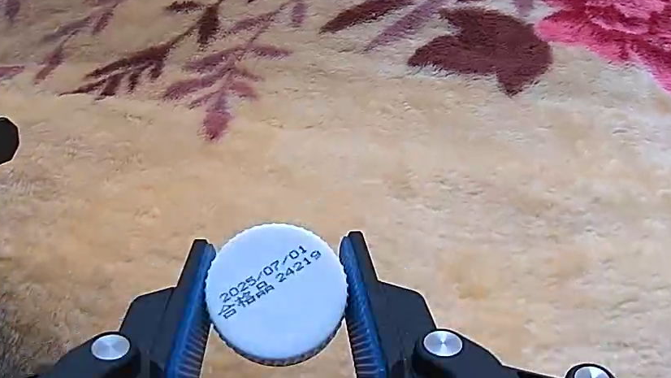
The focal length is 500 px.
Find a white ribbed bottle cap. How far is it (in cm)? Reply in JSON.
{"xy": [276, 284], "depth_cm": 10.1}
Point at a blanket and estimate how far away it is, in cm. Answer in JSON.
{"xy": [565, 111], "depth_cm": 27.0}
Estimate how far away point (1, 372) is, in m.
0.189
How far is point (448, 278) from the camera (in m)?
0.181
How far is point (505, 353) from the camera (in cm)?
15.3
